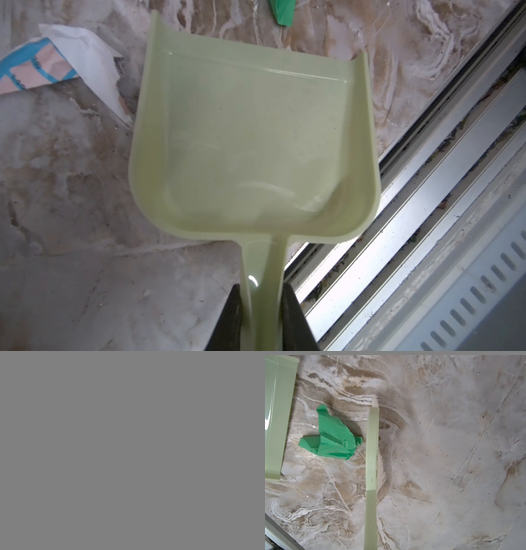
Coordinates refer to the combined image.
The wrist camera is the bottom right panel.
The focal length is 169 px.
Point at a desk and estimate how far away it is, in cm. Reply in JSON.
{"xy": [472, 446], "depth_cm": 21.8}
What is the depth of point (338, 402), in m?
0.18
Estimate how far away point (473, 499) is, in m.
0.26
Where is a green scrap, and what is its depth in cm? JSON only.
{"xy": [332, 441], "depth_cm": 17.6}
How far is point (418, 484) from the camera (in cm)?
23.5
